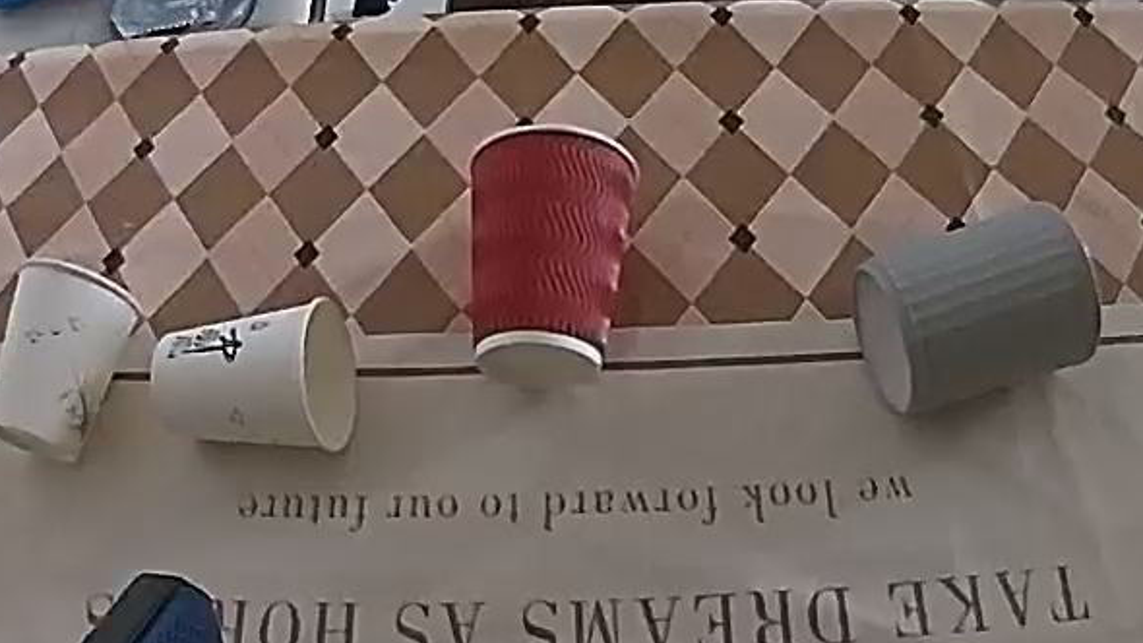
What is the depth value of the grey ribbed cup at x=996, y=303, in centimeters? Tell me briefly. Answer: Approximately 55 cm.
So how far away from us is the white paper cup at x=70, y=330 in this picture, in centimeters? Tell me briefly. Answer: Depth: 54 cm.
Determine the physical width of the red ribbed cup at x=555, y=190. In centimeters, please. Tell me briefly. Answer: The red ribbed cup at x=555, y=190: about 7 cm.
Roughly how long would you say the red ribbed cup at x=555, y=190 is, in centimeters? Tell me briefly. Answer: 13 cm.
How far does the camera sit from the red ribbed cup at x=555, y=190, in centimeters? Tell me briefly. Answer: That's 58 cm.
